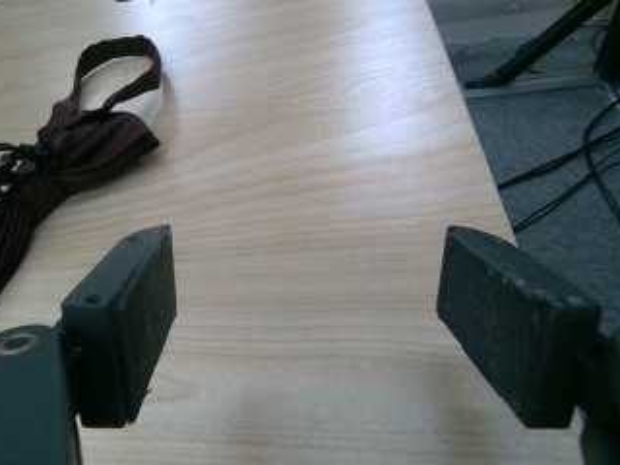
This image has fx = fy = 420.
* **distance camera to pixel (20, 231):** 0.173 metres
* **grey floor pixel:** (562, 117)
